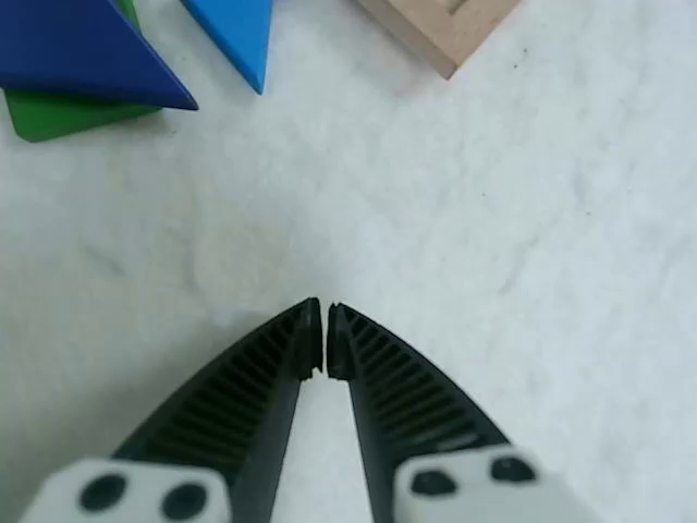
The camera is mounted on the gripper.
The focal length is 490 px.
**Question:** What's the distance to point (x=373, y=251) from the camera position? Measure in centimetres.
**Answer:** 14.6

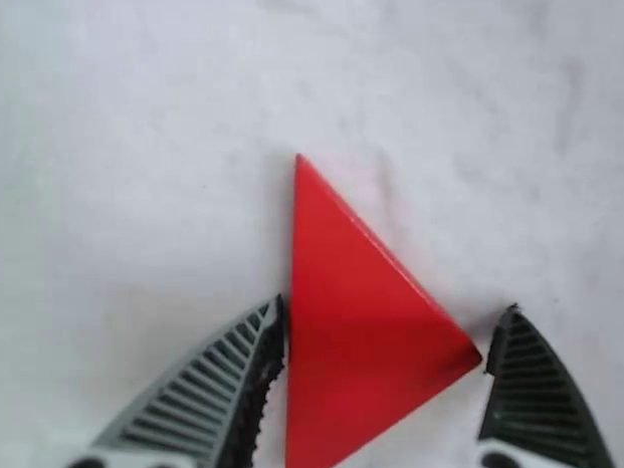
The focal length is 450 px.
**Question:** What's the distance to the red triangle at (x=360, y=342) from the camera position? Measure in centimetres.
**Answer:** 11.2

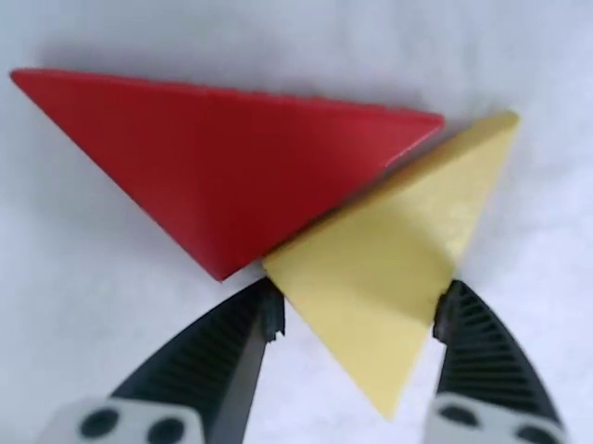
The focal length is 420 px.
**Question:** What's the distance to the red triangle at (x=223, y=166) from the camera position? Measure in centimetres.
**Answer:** 9.9

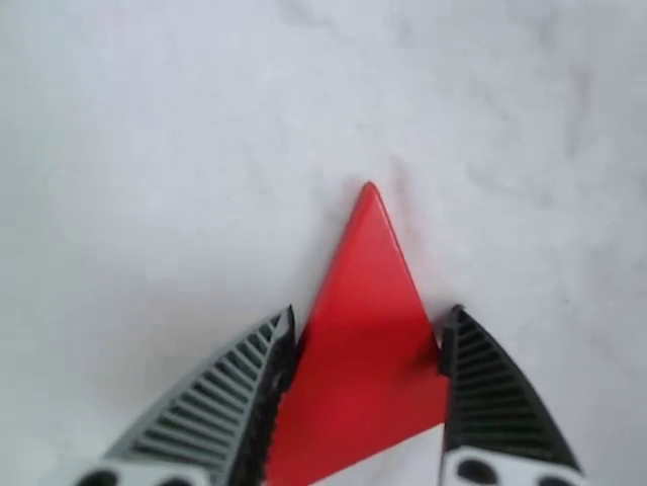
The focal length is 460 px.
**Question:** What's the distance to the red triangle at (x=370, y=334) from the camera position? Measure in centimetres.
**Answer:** 11.4

